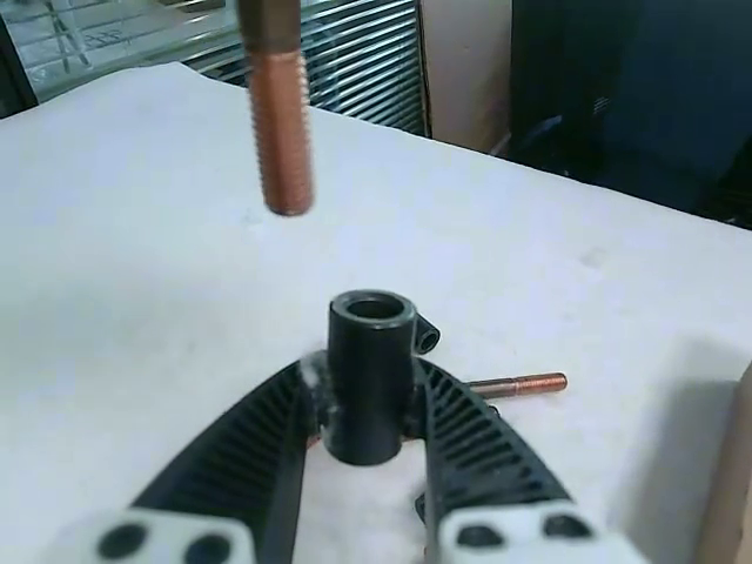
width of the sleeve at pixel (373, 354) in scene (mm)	19
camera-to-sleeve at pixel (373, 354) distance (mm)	110
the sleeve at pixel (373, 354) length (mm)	40
